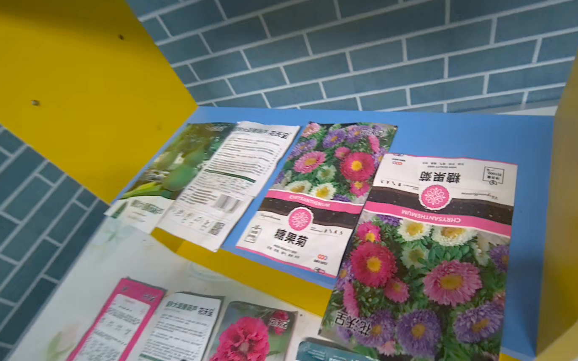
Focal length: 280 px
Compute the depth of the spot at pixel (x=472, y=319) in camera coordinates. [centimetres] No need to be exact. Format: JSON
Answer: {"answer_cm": 16}
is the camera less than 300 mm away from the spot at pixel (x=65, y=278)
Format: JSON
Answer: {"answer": false}
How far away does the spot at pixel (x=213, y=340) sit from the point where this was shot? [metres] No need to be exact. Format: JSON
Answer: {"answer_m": 0.39}
